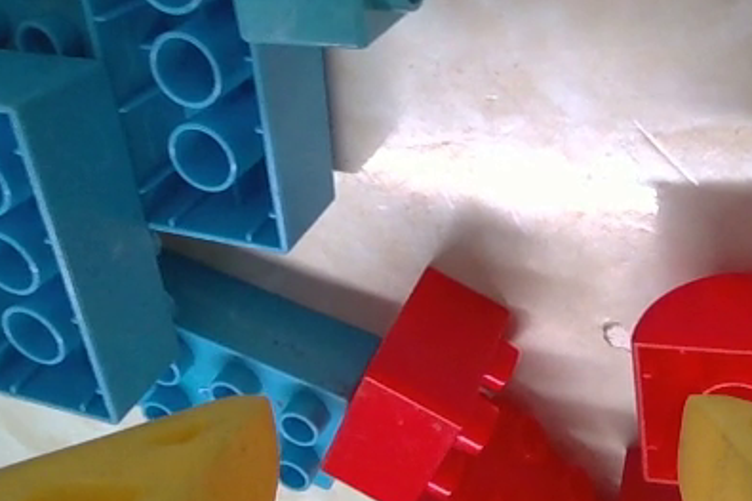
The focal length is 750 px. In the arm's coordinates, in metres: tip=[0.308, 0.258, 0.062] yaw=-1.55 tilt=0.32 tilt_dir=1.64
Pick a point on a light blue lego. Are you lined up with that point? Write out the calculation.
Light blue lego: at (2, 141)
Going straight down, the gripper lands at: (567, 217)
Error right in the image ≈ -0.081 m
Error up in the image ≈ 0.023 m
Image right, in the arm's axes = (cos(yaw), sin(yaw)) = (cos(-1.55), sin(-1.55)) = (0.021, -1.000)
Image up, in the arm's axes = (-sin(yaw), cos(yaw)) = (1.000, 0.021)
Move = error right · image right + error up · image up = -0.081 · (0.021, -1.000) + 0.023 · (1.000, 0.021) = (0.021, 0.081) m
New position = tip + move = (0.308, 0.258) + (0.021, 0.081) = (0.329, 0.339) m
Distance to move = √(0.021² + 0.081²) = 0.084 m
Lined up (within 0.02 m)? 0.084 ≥ 0.02, so no
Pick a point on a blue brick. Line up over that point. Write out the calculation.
Blue brick: at (227, 120)
Going straight down, the gripper lands at: (567, 217)
Error right in the image ≈ -0.053 m
Error up in the image ≈ 0.022 m
Image right, in the arm's axes = (cos(yaw), sin(yaw)) = (cos(-1.55), sin(-1.55)) = (0.021, -1.000)
Image up, in the arm's axes = (-sin(yaw), cos(yaw)) = (1.000, 0.021)
Move = error right · image right + error up · image up = -0.053 · (0.021, -1.000) + 0.022 · (1.000, 0.021) = (0.021, 0.053) m
New position = tip + move = (0.308, 0.258) + (0.021, 0.053) = (0.329, 0.311) m
Distance to move = √(0.021² + 0.053²) = 0.057 m
Lined up already (within 0.02 m)? 0.057 ≥ 0.02, so no
